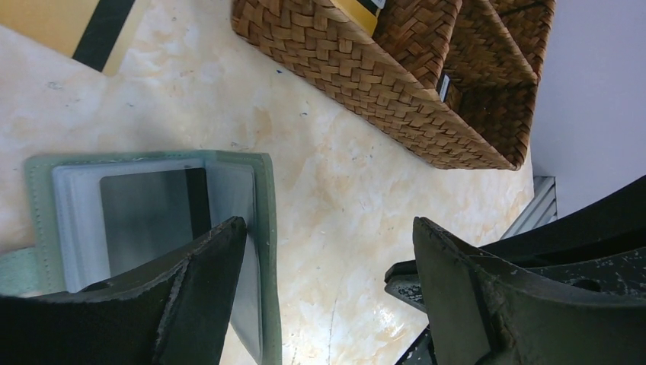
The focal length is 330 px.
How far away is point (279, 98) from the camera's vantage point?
8.97 inches

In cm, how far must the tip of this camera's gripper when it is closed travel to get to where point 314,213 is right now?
10.7

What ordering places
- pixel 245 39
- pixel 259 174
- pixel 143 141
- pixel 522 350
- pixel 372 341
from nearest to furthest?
pixel 522 350, pixel 259 174, pixel 143 141, pixel 245 39, pixel 372 341

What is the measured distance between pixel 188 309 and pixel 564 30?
23.93 inches

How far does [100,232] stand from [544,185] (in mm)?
638

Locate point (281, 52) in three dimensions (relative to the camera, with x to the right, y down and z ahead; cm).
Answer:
(-2.9, -8.0, 20.3)

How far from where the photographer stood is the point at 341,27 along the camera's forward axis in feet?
0.534

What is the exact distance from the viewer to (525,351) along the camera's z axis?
0.212 feet

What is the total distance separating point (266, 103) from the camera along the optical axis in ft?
0.726

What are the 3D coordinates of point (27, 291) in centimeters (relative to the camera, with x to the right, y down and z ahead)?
(-14.0, 5.1, 15.2)

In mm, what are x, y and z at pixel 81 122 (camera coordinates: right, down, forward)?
(-121, -29, 159)

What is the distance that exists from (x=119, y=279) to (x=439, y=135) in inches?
9.25

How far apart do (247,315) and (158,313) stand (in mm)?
95

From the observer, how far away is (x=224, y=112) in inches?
8.01

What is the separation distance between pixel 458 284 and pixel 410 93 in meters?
0.138

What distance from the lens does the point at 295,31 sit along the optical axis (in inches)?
6.96

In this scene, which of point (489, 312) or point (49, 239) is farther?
point (49, 239)

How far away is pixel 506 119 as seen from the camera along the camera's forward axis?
32.1cm

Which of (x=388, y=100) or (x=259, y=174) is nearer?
(x=259, y=174)

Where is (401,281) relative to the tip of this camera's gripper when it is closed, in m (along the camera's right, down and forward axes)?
(0.036, 0.029, 0.010)

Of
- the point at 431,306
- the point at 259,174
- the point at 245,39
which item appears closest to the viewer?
the point at 431,306

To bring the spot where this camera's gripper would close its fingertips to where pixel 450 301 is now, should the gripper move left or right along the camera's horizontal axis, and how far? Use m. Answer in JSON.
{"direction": "right", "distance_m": 0.039}

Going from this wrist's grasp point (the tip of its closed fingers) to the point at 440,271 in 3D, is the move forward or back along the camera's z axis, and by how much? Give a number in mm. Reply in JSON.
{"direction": "back", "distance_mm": 37}

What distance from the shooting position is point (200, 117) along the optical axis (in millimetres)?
195

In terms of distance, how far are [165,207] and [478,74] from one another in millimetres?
304

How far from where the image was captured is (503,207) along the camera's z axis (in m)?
0.471

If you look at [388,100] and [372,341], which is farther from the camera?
[372,341]
